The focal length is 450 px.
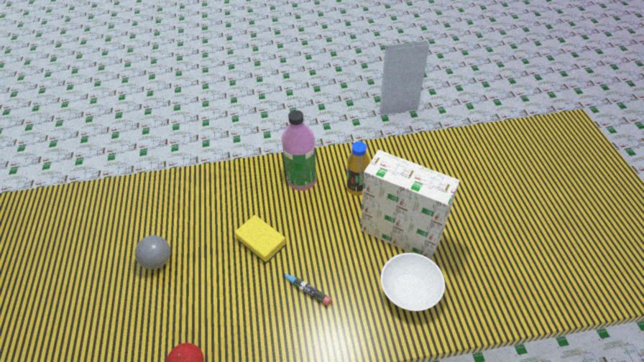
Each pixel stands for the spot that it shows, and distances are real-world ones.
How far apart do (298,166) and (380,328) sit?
36.7cm

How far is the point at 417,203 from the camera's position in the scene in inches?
30.87

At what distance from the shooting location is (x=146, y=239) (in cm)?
86.8

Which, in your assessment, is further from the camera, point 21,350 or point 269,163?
point 269,163

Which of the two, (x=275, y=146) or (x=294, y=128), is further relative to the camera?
(x=275, y=146)

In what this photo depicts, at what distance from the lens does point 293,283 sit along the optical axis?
85.6cm

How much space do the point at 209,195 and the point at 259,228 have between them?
0.170 meters

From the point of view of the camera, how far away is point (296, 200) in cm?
100.0

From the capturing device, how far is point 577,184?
1007 millimetres

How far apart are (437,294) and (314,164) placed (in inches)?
14.64

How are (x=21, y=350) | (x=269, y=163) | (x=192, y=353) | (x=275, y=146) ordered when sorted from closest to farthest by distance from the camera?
(x=192, y=353) < (x=21, y=350) < (x=269, y=163) < (x=275, y=146)

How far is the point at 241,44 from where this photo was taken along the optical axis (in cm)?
279.1

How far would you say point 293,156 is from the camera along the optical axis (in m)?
0.932

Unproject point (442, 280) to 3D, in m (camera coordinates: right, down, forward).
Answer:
(0.223, 0.184, 0.825)

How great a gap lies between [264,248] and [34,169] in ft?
5.946

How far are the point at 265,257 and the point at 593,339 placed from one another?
133.1 centimetres

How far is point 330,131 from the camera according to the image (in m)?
2.272

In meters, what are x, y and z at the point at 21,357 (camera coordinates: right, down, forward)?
(-0.533, 0.314, 0.793)

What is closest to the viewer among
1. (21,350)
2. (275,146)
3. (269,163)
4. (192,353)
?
(192,353)

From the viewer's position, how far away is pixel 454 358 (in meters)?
1.541

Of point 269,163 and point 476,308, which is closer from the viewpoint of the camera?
point 476,308

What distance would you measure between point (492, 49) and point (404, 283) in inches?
88.76

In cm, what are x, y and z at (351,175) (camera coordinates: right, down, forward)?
(6.4, -1.2, 95.7)
